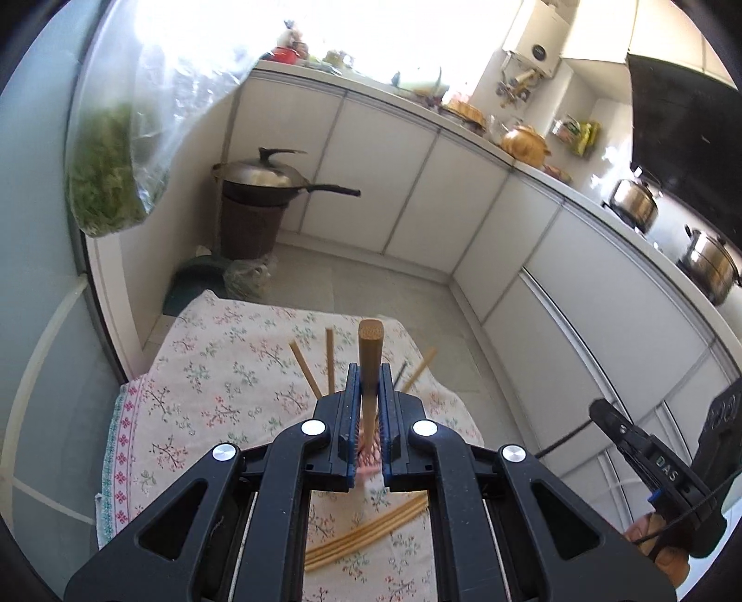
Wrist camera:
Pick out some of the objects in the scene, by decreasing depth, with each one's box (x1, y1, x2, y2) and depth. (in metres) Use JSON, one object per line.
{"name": "brass pot", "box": [499, 126, 551, 169], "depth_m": 0.998}
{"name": "brown bucket", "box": [221, 196, 288, 260], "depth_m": 0.895}
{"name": "green dustpan", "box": [162, 255, 231, 316], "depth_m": 0.814}
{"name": "clear plastic bag", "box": [223, 253, 277, 301], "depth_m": 0.788}
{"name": "frying pan with lid", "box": [212, 147, 361, 207], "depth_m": 0.776}

